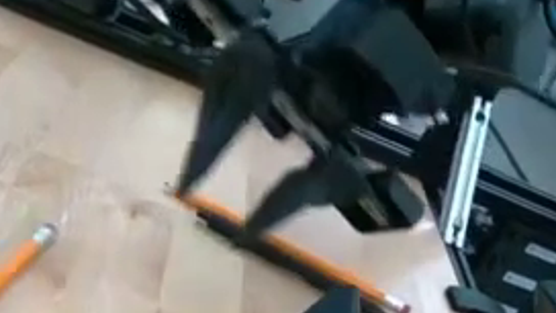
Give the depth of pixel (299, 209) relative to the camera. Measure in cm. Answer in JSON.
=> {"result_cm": 36.0}
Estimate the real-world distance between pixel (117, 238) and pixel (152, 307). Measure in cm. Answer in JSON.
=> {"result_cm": 5.8}
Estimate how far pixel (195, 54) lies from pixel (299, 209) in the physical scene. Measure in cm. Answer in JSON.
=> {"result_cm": 31.1}
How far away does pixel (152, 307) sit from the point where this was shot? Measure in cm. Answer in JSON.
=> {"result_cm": 35.6}
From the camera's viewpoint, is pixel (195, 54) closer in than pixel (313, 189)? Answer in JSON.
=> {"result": false}
